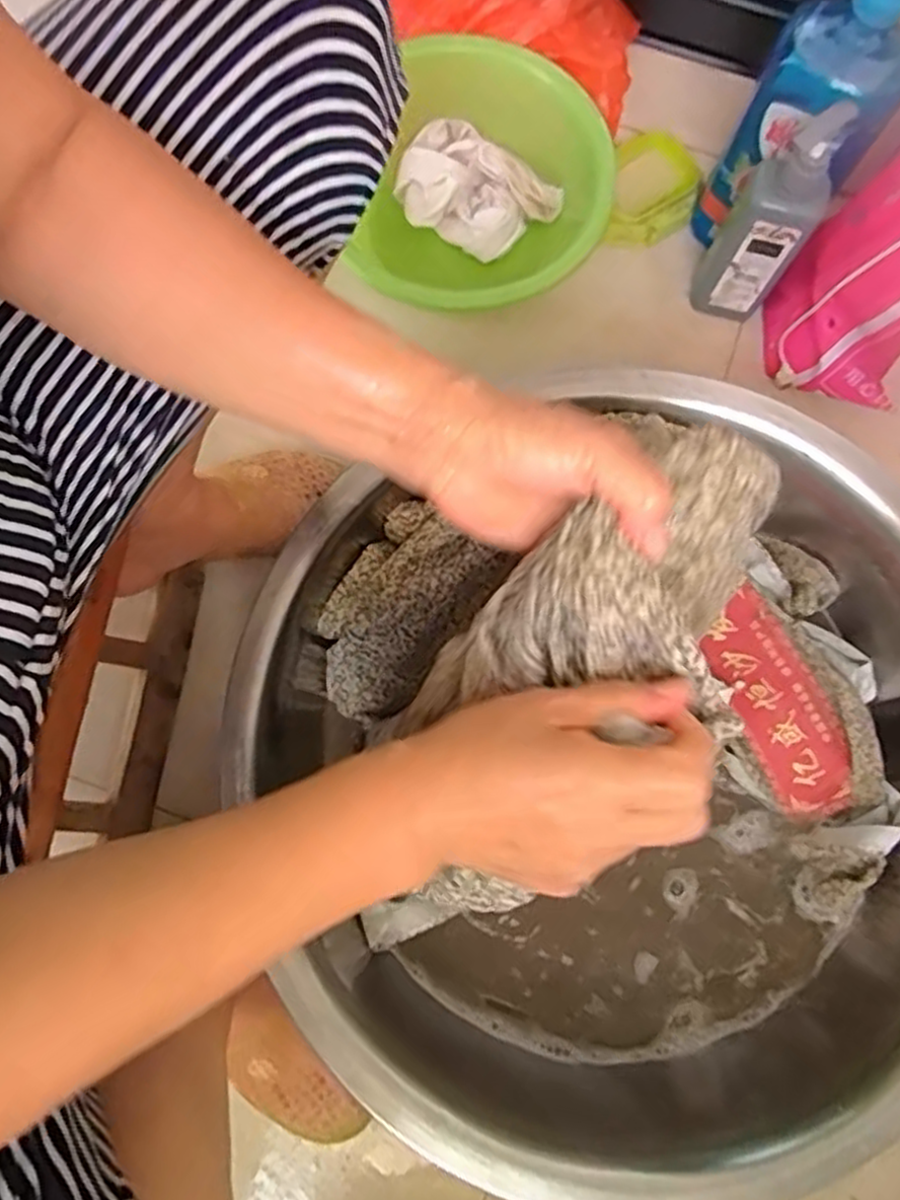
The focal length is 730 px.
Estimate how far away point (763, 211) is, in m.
0.620
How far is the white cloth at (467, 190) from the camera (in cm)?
72.1
